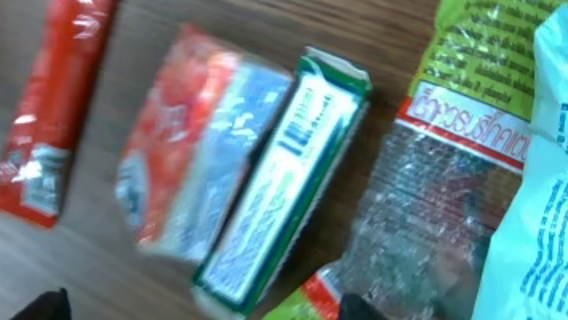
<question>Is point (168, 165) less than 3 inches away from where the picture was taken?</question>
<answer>No.</answer>
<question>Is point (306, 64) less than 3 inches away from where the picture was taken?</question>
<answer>No.</answer>
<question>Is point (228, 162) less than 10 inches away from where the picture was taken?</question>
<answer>Yes.</answer>
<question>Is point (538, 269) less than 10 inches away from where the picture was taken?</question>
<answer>Yes.</answer>
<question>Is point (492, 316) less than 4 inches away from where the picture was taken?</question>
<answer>No.</answer>
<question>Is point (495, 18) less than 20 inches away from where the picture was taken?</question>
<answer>Yes.</answer>
